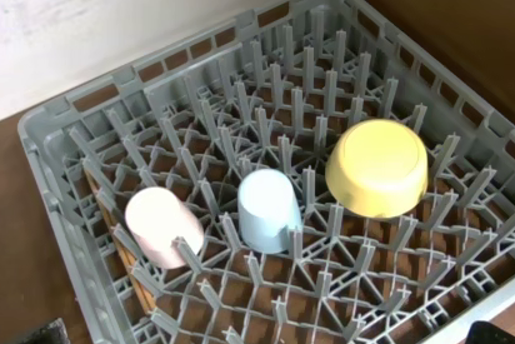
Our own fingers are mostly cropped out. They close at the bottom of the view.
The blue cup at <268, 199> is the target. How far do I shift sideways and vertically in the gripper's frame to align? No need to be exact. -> right: 1 cm; down: 11 cm
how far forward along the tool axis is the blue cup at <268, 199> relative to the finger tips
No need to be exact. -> 30 cm
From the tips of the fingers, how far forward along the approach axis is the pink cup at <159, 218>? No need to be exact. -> 30 cm
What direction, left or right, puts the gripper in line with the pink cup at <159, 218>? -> left
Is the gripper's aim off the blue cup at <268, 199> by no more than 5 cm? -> no
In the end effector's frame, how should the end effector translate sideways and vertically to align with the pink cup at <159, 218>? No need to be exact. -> left: 11 cm; down: 13 cm
